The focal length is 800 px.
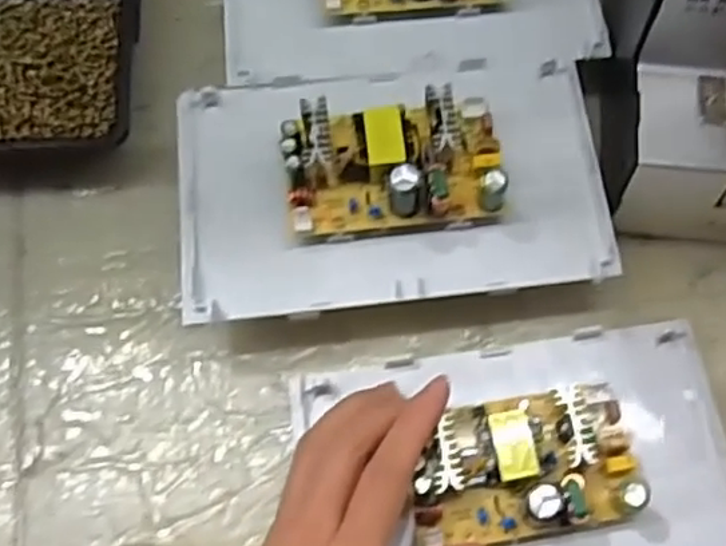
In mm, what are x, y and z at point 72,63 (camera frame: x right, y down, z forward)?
(-158, -115, 452)

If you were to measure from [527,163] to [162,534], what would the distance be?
0.239m

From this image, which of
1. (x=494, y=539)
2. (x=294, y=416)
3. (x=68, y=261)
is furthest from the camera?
(x=68, y=261)

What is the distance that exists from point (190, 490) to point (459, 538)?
0.408ft

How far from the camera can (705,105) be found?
35.0 cm

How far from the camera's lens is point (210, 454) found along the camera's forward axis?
0.386m

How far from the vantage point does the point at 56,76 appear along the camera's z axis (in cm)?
45.0

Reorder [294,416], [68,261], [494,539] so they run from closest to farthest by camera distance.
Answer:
[494,539], [294,416], [68,261]

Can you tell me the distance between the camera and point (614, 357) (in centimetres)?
38.8

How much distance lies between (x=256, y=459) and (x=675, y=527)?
0.195 metres

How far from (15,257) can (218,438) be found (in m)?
0.149

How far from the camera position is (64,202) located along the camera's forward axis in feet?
1.456

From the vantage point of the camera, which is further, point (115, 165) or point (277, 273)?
point (115, 165)

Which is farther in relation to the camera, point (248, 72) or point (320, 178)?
point (248, 72)

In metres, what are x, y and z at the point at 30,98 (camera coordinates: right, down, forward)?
(-0.178, -0.095, 0.447)

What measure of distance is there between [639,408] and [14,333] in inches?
12.20

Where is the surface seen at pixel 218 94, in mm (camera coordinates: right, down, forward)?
(-70, -88, 401)

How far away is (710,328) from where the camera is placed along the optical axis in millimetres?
392

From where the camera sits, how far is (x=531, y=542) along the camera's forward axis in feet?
1.170

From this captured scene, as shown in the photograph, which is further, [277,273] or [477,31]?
[477,31]

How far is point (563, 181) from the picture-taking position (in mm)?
377

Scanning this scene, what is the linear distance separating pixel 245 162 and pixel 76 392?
13.6 cm

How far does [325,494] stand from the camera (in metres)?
0.327
